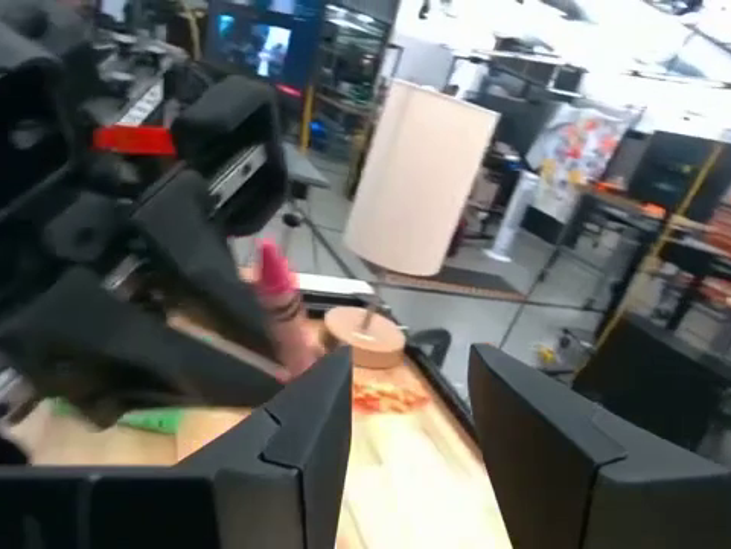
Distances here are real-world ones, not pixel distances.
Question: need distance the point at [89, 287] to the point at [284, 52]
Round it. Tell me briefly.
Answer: 1.1m

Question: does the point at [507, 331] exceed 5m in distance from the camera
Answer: Nope.

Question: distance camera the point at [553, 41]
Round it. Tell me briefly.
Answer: It's about 4.8m away.

